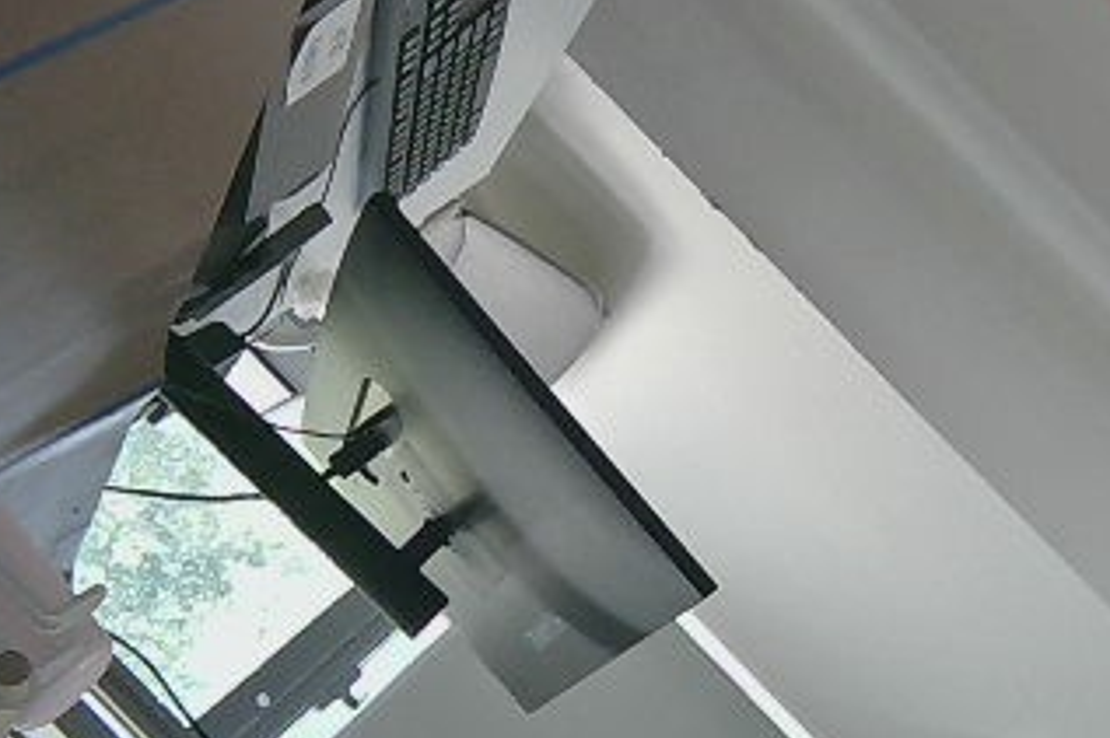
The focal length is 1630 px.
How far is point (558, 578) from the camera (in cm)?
111.5
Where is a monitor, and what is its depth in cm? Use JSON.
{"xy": [449, 442], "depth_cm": 110.0}
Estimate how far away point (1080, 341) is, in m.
2.479
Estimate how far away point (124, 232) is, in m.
0.819
